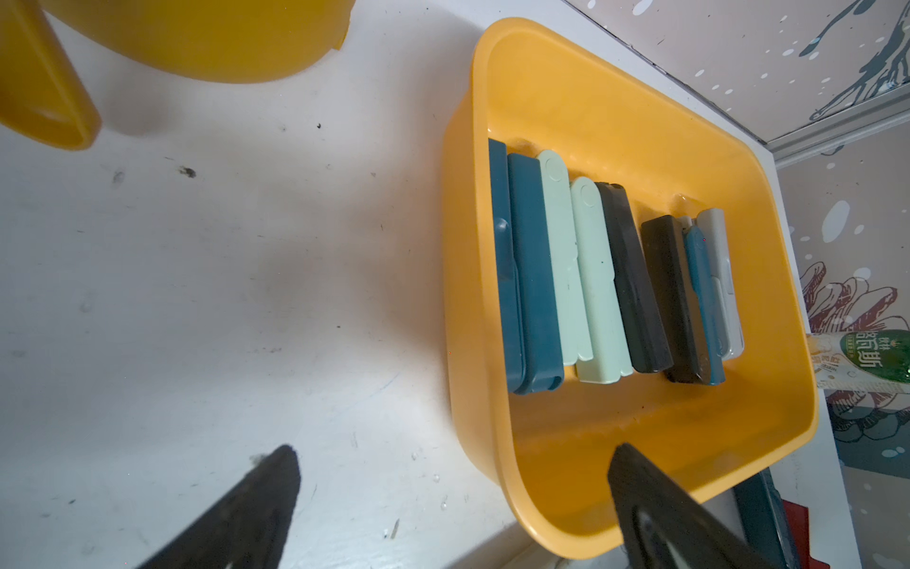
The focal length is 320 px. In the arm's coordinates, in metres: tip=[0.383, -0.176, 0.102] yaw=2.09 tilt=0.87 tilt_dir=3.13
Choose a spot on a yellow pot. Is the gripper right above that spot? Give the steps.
Yellow pot: at (221, 39)
Going straight down, the gripper lands at: (369, 419)
Offset right in the picture ≈ -0.082 m
Offset up in the picture ≈ 0.147 m
Picture right, in the arm's axes = (cos(yaw), sin(yaw)) = (cos(2.09), sin(2.09)) = (-0.496, 0.868)
Picture up, in the arm's axes = (-sin(yaw), cos(yaw)) = (-0.868, -0.496)
Move = offset right × picture right + offset up × picture up = -0.082 × (-0.496, 0.868) + 0.147 × (-0.868, -0.496) = (-0.087, -0.144) m
Target = tip + move = (0.383, -0.176) + (-0.087, -0.144) = (0.296, -0.320) m
Distance to move = √((-0.087)² + (-0.144)²) = 0.168 m
Lined up (within 0.02 m)? 0.168 ≥ 0.02, so no
